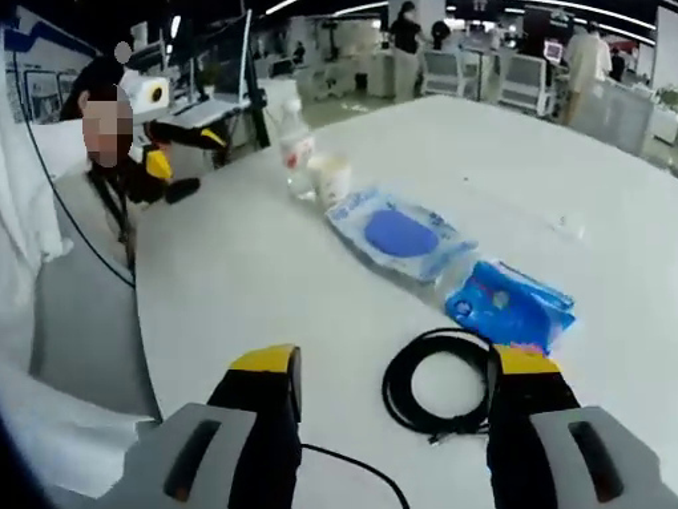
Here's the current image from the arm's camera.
Can you tell me whether point (366, 35) or point (476, 451) is closer to the camera?
A) point (366, 35)
B) point (476, 451)
Answer:
B
Of point (568, 259) and point (525, 185), which is a longer way from the camera?
A) point (525, 185)
B) point (568, 259)
Answer:
A
what's the real distance point (307, 21) to point (366, 35)
A) 117.3 centimeters
B) 75.4 centimeters
Answer:
A
What's the distance to point (504, 205) from the camera position?
A) 14.3 centimeters
B) 40.0 centimeters
C) 8.6 centimeters
D) 23.9 centimeters
Answer:
B
Point (307, 21) is how far from the camera?
A) 263.1 centimeters
B) 391.5 centimeters
Answer:
B
Range to point (224, 328)?
A) 50.6 centimeters
B) 31.9 centimeters
Answer:
B
